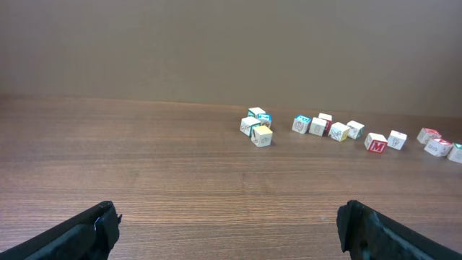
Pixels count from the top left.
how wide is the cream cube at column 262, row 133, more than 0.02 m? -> Yes.
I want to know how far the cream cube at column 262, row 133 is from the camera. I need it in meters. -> 0.460 m.
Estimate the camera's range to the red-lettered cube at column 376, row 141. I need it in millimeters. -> 489 mm.
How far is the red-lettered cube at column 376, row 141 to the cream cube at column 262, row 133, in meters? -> 0.247 m.
